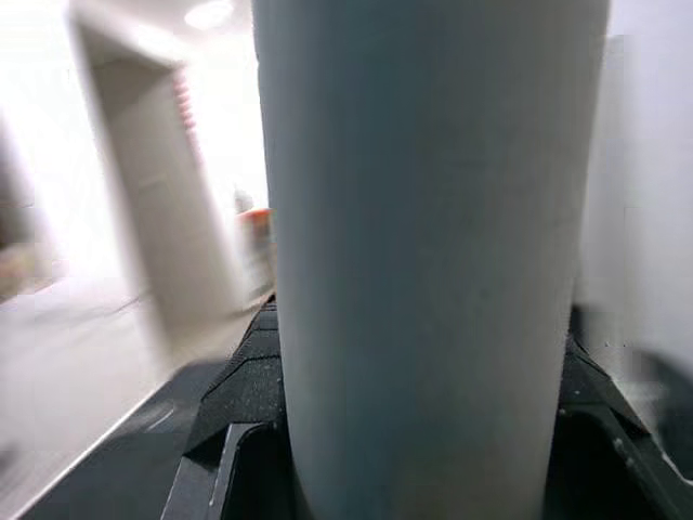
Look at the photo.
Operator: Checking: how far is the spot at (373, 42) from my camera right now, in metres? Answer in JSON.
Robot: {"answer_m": 0.044}
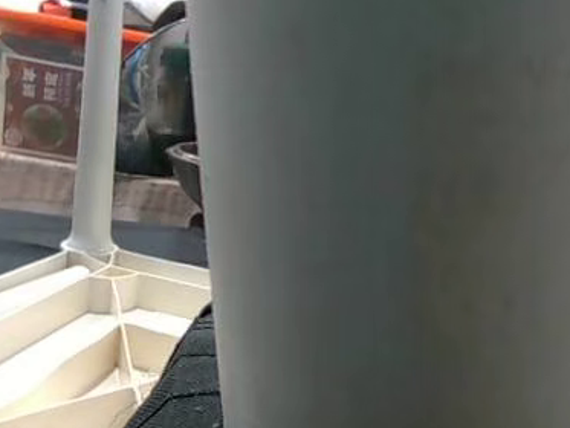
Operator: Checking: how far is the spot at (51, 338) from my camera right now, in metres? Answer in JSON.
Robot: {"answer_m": 0.475}
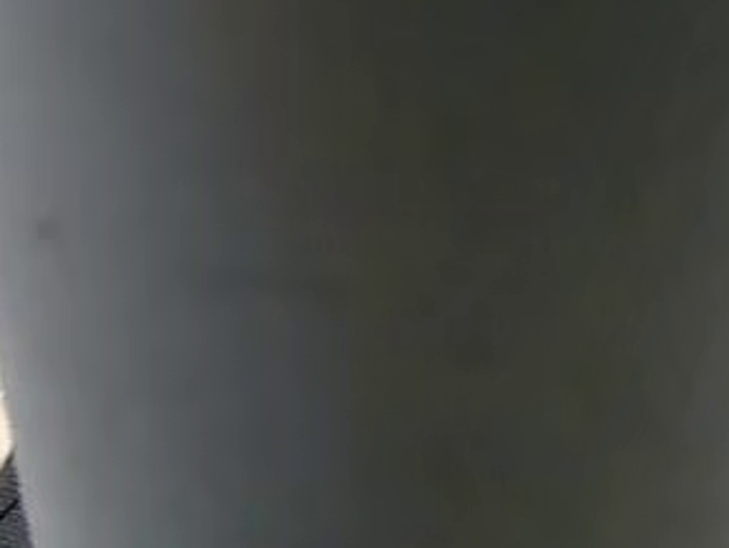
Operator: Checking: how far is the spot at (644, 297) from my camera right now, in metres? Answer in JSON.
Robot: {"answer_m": 0.045}
